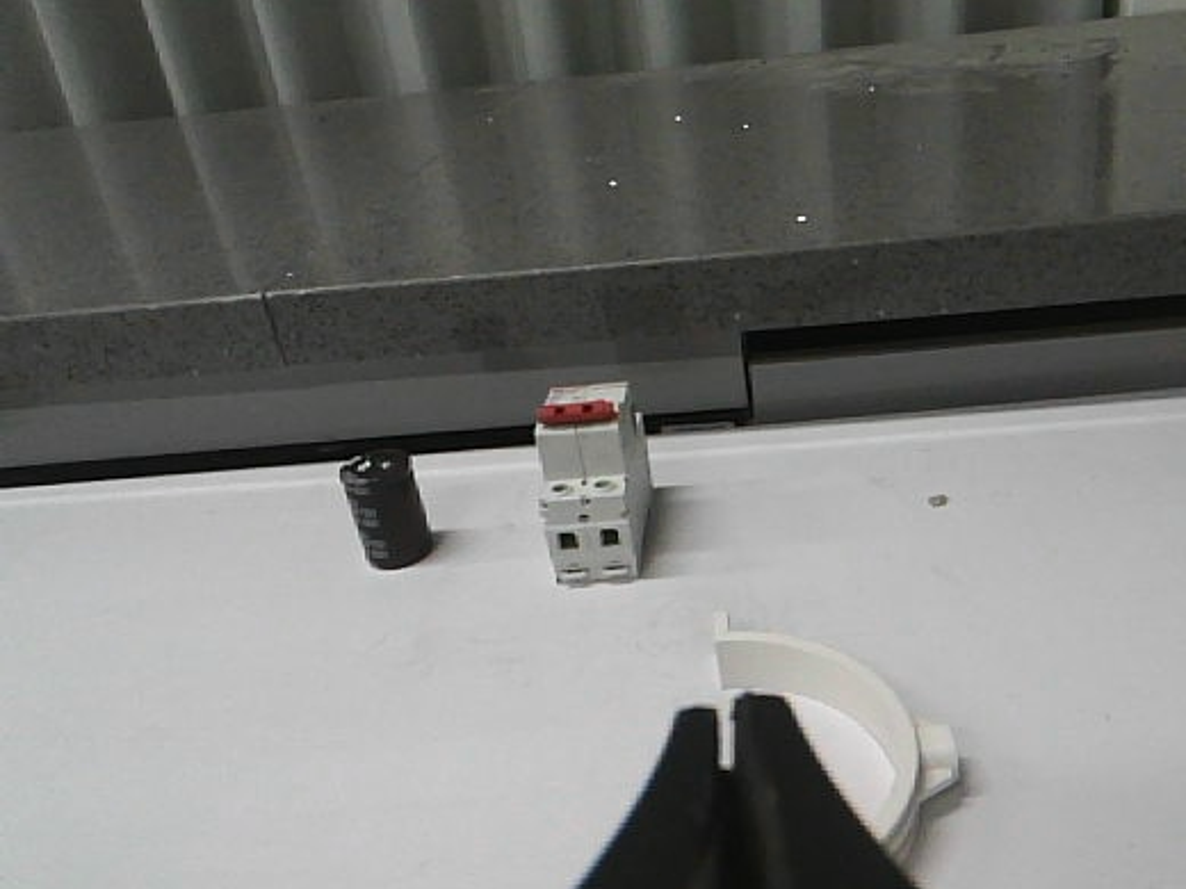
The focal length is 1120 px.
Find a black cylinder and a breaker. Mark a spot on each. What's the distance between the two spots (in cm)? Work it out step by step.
Black cylinder: at (377, 479), depth ≈ 48.4 cm
Breaker: at (589, 429), depth ≈ 45.6 cm
Offset in the image plane ≈ 9.6 cm
Depth offset = 48.4 - 45.6 = 2.8 cm
Straight-line distance = √(offset in the image plane² + depth offset²) = √(9.6² + 2.8²) = 10.0 cm
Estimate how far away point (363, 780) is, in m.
0.383
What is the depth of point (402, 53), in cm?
107.0
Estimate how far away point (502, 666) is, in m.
0.431
